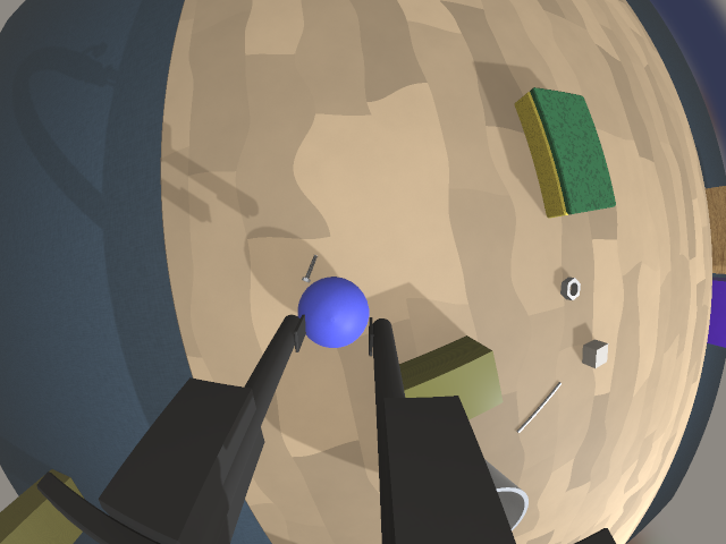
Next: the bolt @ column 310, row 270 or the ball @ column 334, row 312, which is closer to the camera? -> the ball
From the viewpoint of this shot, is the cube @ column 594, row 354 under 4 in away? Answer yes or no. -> no
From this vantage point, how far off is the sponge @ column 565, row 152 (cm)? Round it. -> 16 cm
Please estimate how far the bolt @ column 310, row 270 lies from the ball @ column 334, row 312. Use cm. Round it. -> 4 cm
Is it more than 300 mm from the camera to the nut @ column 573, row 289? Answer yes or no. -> no
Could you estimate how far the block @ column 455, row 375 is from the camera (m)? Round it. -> 0.15 m
